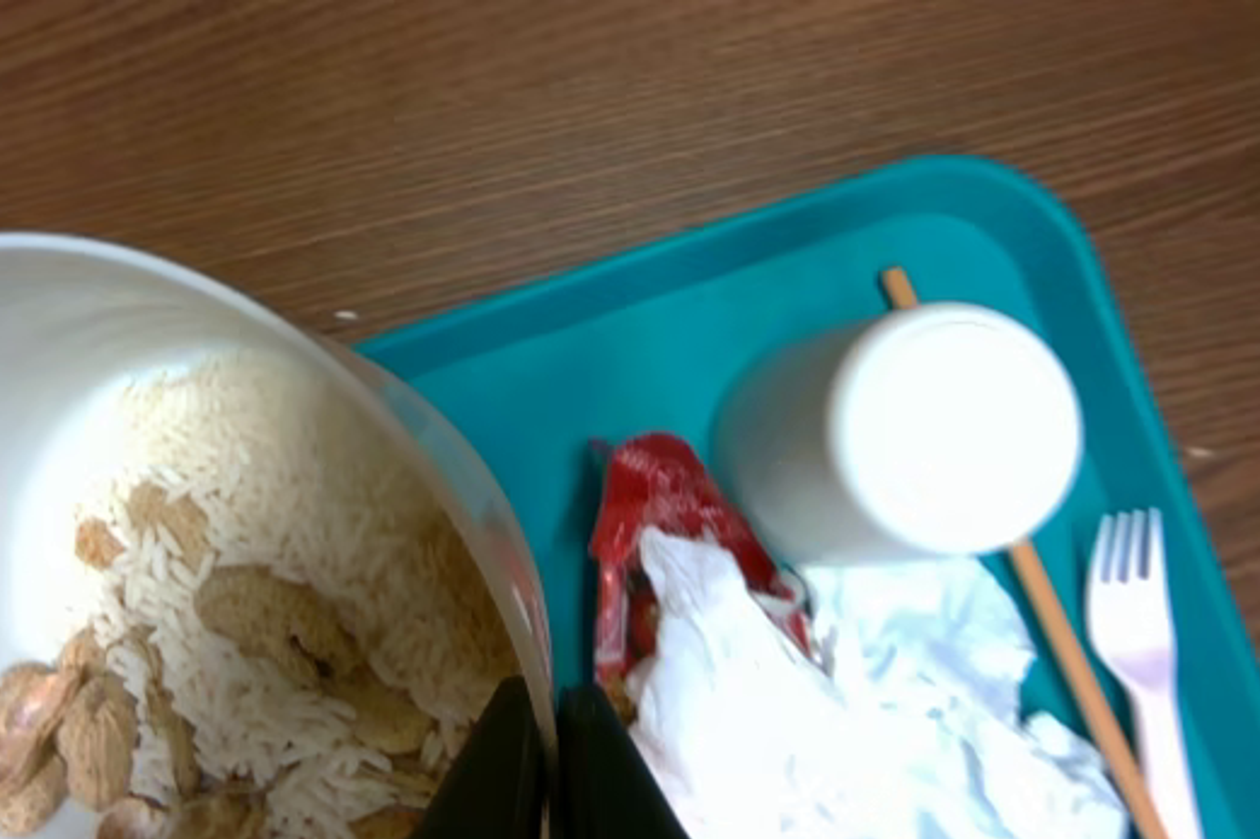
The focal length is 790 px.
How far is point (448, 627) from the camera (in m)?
0.12
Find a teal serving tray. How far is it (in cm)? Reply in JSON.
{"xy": [600, 354], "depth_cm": 25.7}
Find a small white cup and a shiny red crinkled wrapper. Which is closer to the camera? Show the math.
Small white cup: at (900, 426), depth ≈ 17.1 cm
Shiny red crinkled wrapper: at (659, 487), depth ≈ 21.8 cm
Comparison: 17.1 < 21.8
Closer to the camera: small white cup
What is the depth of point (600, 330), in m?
0.26
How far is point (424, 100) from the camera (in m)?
0.27
